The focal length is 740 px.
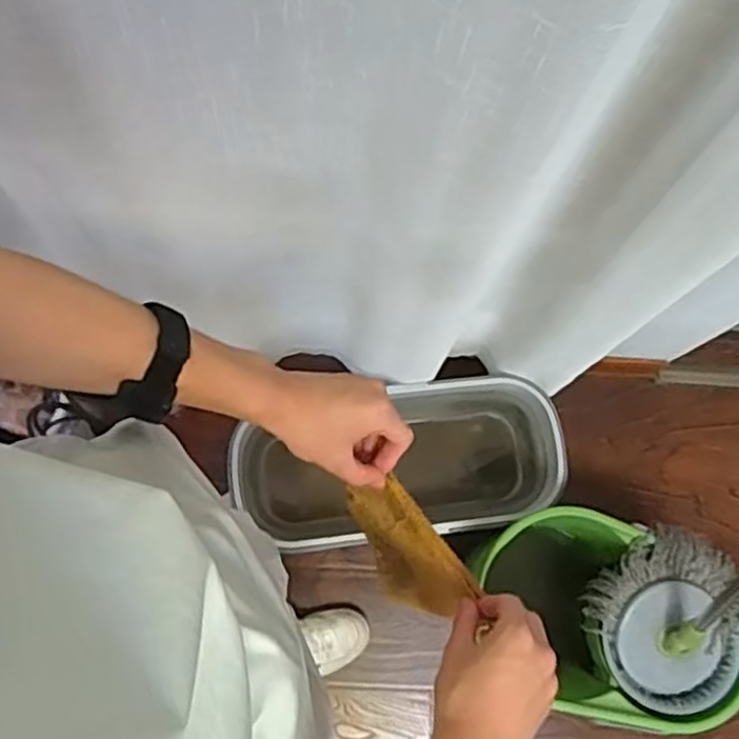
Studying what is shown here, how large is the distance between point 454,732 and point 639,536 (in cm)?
72.2

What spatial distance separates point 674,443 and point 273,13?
119.7 cm

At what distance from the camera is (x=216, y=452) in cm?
124.9

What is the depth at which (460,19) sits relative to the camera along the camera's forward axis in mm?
416

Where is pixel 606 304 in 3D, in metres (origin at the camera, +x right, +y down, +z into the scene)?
(0.276, -0.075, 0.857)

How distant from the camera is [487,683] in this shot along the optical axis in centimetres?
46.5

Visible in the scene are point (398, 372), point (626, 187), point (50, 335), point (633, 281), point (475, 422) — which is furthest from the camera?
point (475, 422)

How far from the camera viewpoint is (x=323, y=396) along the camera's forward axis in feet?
1.71

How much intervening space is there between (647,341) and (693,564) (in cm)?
38.3

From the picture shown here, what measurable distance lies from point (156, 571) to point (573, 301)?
0.69 m

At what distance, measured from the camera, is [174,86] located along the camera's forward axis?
54.0 centimetres

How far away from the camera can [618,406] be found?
1431 mm

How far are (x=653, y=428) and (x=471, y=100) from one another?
1103mm

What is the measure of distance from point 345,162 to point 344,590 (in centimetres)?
85.2

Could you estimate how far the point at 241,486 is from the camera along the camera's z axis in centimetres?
125.4

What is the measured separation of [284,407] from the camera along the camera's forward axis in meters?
0.51

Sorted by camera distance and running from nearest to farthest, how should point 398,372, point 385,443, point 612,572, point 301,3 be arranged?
point 301,3 → point 385,443 → point 612,572 → point 398,372

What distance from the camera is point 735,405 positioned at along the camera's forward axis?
4.733 ft

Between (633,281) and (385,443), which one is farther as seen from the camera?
(633,281)

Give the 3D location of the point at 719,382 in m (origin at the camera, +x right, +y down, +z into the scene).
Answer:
(0.688, 0.026, 1.448)

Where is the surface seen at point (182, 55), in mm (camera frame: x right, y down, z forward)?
(-129, -216, 507)

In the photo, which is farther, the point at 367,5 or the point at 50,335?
the point at 367,5
